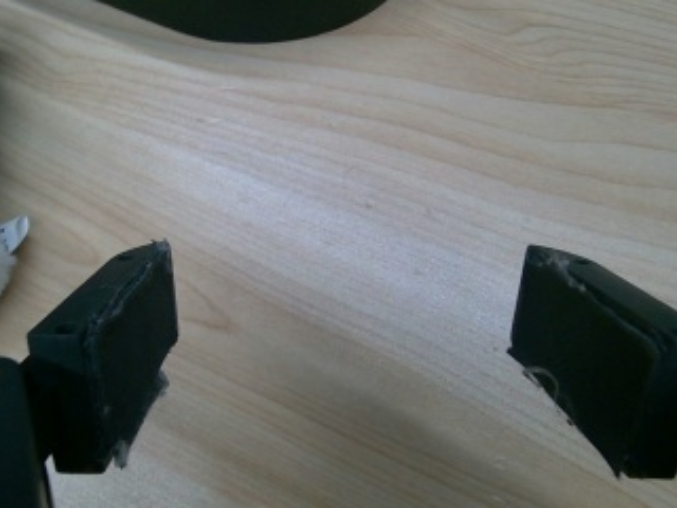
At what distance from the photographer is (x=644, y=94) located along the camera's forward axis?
0.596 ft

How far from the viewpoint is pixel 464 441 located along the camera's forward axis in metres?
0.132

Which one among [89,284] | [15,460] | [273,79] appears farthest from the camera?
[273,79]

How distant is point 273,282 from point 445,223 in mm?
60

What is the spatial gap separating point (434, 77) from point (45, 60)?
0.150 m

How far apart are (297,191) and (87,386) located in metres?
0.104

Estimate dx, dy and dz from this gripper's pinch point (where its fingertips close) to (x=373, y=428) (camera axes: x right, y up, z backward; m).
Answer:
(0.009, -0.043, -0.018)

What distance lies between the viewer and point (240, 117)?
0.165m

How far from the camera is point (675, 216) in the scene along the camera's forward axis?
163mm

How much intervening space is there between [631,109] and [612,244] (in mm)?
59

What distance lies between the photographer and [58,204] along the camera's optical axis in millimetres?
148

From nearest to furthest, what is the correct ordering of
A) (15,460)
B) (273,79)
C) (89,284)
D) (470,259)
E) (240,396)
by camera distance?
(15,460), (89,284), (240,396), (470,259), (273,79)

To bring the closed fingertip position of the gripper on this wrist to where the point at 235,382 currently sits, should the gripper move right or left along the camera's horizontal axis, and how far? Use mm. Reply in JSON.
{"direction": "left", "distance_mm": 31}

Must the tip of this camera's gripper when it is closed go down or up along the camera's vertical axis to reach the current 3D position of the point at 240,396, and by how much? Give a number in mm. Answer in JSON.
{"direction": "down", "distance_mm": 35}

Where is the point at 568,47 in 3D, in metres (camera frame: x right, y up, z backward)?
(0.090, 0.082, -0.187)

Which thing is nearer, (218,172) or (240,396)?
(240,396)

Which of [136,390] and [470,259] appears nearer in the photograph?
[136,390]

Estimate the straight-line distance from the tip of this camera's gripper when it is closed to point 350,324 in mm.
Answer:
32

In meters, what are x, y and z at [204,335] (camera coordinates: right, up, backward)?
(-0.041, -0.025, -0.136)

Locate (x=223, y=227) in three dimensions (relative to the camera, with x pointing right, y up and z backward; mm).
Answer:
(-38, 9, -149)

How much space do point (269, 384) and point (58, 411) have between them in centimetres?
7.5

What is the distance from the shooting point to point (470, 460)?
0.426 ft

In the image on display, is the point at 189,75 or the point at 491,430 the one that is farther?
the point at 189,75

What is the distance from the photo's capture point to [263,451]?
12.6 centimetres

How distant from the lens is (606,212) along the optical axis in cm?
16.2

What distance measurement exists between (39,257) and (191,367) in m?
0.063

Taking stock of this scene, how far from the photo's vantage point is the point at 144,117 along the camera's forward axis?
162 mm
